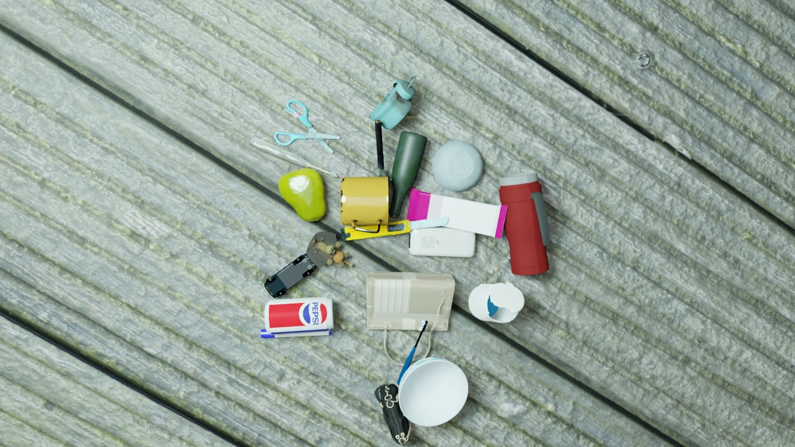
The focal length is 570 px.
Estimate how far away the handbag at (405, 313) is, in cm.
117.8
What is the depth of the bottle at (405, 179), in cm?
114.7
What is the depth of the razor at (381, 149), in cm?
112.3
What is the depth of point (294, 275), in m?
1.14
